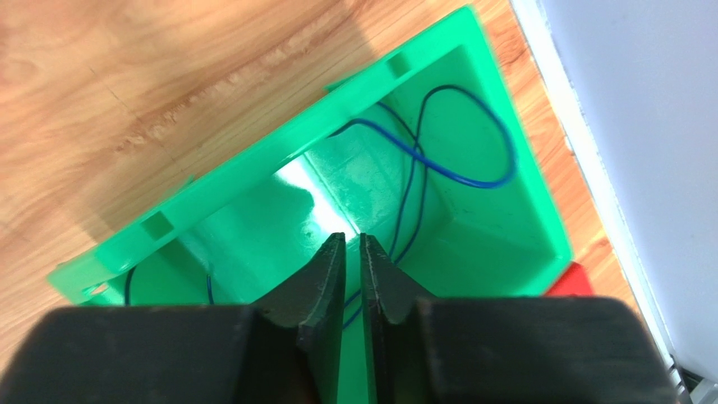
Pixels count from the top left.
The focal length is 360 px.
Q1. distance the surface at (277, 271) and the surface at (533, 96)
I need it in m. No need to be exact.
A1. 0.20m

Q2. Tell me the distance from the camera to the surface at (686, 228). I need it in m. No need to be exact.
A2. 0.30m

Q3. How long would a straight line from the surface at (448, 143) to the surface at (223, 27) be in m? No need to be exact.
A3. 0.12m

Q4. Which one is deeper in the image, the surface at (533, 96) or the surface at (223, 27)?
A4. The surface at (533, 96)

Q5. the depth at the surface at (448, 143) in m? No need to be exact.
A5. 0.18m

Q6. does the surface at (515, 192) sit closer to the lens than the surface at (277, 271) does
Yes or no?
A6. Yes

Q7. Range to the surface at (255, 242) in m? No need to be exact.
A7. 0.19m

Q8. In the actual world, the surface at (686, 228) is how far from the surface at (515, 192) in m? No need to be exact.
A8. 0.26m

